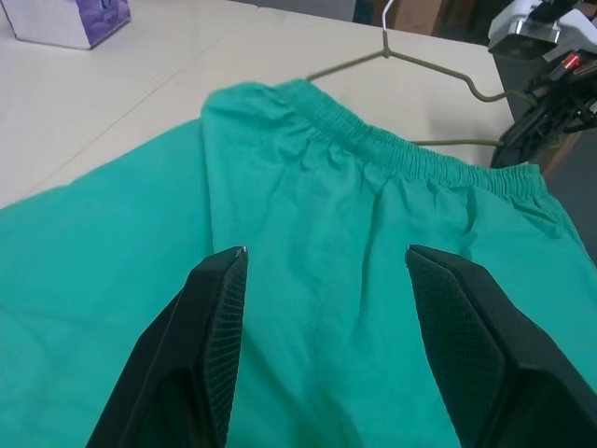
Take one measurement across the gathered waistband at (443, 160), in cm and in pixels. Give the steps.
Real size ~ 19.8 cm
Edges: (288, 103), (533, 194)
Size in the image = sqrt((533 - 288)**2 + (194 - 103)**2) = 261 px
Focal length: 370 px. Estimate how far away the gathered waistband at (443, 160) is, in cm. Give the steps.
Distance = focal length * real size / size in the image = 370 * 19.8 / 261 = 28.1 cm
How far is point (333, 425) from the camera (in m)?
0.152
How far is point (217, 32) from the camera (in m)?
0.518
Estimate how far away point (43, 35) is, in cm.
43.0
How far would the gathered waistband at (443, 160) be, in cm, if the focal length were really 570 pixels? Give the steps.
Distance = focal length * real size / size in the image = 570 * 19.8 / 261 = 43.2 cm
